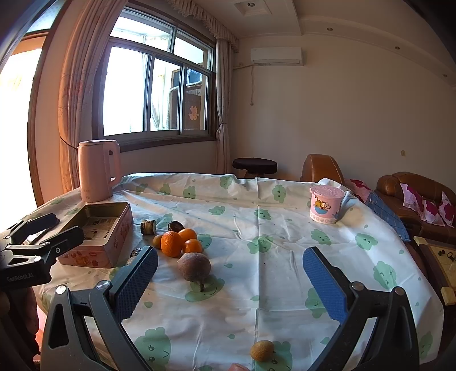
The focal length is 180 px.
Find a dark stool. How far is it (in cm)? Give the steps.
Location: (255, 166)
Opposite edges: (233, 167), (277, 167)
Apparent size = 277 − 233 = 44 px
Real size ≈ 55.8 cm
Depth = focal length × real size / apparent size = 180 × 55.8 / 44 = 228.3 cm
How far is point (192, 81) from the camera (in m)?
1.94
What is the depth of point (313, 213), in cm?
44.4
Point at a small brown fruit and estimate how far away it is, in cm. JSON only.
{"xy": [193, 266], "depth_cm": 22.6}
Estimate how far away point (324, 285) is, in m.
0.07
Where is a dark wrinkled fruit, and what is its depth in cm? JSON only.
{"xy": [174, 226], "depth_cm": 35.2}
